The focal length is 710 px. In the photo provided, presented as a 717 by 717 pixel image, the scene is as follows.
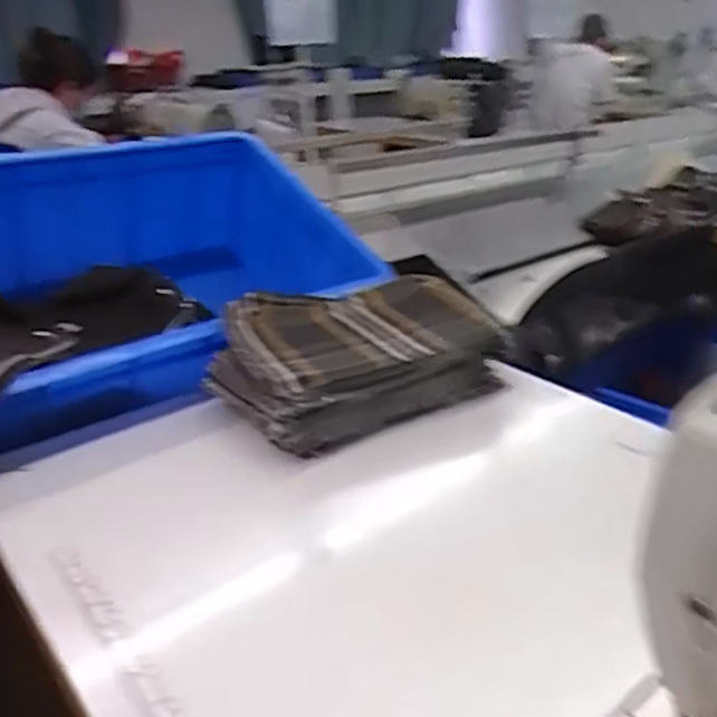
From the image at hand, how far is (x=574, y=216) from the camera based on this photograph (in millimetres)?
1665

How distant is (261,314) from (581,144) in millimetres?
1287

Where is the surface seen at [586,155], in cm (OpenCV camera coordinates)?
(55.8, -49.5, 172.8)

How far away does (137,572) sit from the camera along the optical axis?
623 millimetres

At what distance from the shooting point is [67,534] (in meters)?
0.612

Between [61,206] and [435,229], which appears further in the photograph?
[435,229]

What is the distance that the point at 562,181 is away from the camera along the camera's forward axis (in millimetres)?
1691

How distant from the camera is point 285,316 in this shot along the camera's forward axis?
29.65 inches

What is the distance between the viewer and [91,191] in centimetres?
88.9

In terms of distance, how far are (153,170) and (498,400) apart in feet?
1.767

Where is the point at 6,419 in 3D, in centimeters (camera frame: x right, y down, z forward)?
(-30.7, 5.3, 61.7)

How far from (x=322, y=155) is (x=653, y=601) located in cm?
221.0

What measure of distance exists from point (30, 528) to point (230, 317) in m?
0.266

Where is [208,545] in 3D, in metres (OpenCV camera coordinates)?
(-0.134, 0.166, 0.630)

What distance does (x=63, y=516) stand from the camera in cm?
61.0

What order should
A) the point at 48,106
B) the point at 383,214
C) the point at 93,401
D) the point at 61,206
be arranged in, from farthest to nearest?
the point at 48,106 → the point at 383,214 → the point at 61,206 → the point at 93,401

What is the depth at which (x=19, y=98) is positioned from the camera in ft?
5.932

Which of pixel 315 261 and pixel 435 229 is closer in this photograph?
pixel 315 261

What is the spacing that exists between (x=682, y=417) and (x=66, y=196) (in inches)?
32.33

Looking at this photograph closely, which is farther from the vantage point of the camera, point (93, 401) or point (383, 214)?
point (383, 214)

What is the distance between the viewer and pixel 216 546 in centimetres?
63.0

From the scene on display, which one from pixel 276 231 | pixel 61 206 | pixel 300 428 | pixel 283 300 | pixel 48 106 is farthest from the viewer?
pixel 48 106

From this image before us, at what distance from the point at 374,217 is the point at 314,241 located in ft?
1.058
